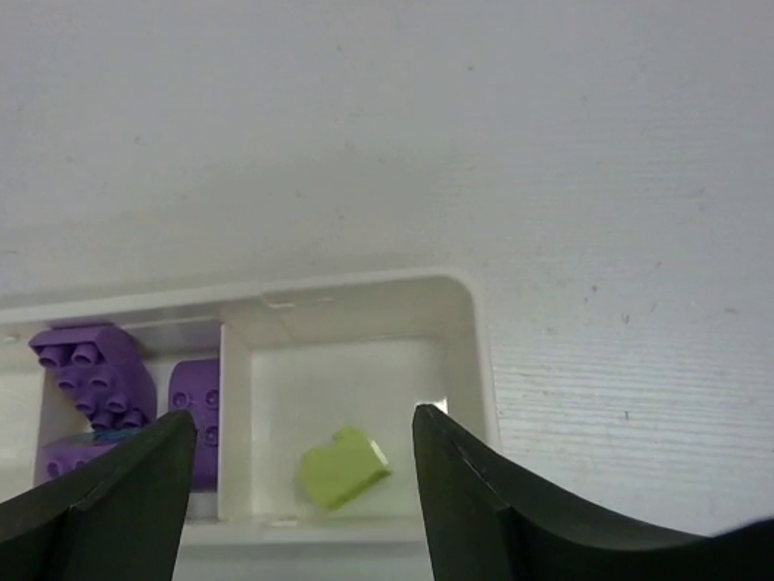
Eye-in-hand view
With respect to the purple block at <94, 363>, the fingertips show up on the right side of the frame.
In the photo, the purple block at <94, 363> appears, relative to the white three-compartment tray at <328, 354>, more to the left.
